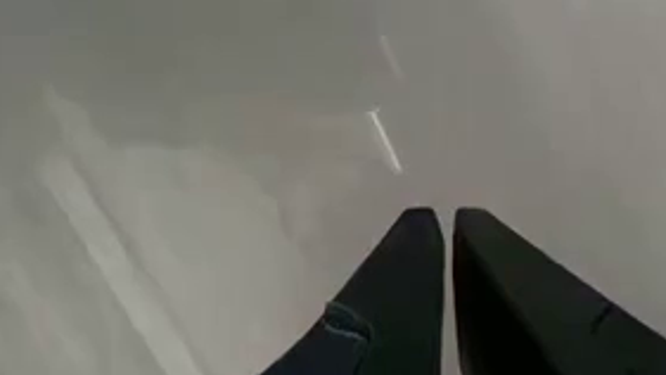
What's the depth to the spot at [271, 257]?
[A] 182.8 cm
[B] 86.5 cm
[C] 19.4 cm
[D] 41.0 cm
C

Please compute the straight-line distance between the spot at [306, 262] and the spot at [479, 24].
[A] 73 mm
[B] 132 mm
A

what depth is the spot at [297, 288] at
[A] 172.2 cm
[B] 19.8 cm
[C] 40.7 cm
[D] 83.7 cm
B

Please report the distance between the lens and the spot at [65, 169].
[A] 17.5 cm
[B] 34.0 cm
A

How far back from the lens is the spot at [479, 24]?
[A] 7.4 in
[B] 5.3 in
A

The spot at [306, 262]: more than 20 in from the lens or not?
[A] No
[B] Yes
A

